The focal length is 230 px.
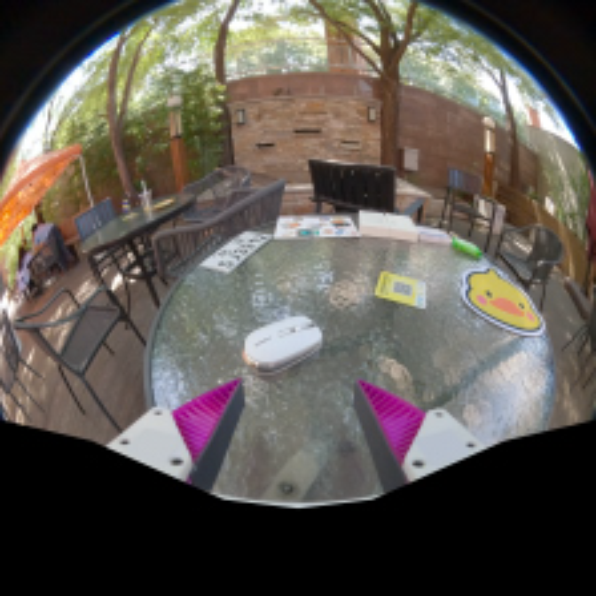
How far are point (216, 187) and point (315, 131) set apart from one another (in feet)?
7.58

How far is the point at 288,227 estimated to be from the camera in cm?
58.4

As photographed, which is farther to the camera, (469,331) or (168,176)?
(168,176)

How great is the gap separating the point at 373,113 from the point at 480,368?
4.26m

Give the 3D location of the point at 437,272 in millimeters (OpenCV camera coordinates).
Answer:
(279, -49, 405)

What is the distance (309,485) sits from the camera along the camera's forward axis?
0.491 ft

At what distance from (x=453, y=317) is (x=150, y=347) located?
45.4 cm

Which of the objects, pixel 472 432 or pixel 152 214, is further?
pixel 152 214

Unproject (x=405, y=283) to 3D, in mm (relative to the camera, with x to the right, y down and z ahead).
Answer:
(189, -25, 380)

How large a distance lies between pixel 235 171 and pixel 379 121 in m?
2.89

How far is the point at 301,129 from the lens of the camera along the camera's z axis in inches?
124.27

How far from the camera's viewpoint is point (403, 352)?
264 mm

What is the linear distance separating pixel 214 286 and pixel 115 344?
1.47 meters

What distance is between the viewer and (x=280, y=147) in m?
3.37

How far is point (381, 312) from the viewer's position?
323 millimetres

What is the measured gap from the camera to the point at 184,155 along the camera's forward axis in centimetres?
265.3

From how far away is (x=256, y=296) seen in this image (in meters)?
0.36

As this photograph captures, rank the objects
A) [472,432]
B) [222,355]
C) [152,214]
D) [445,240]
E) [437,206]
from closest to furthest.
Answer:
1. [472,432]
2. [222,355]
3. [445,240]
4. [152,214]
5. [437,206]

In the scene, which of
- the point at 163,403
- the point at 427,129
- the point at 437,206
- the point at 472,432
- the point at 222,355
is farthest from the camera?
the point at 427,129

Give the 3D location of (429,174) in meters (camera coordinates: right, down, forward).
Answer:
(2.678, -2.509, 3.681)

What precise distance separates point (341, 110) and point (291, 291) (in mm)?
4103

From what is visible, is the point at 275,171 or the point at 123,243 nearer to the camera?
the point at 123,243

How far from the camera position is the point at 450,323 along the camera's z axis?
29.6cm
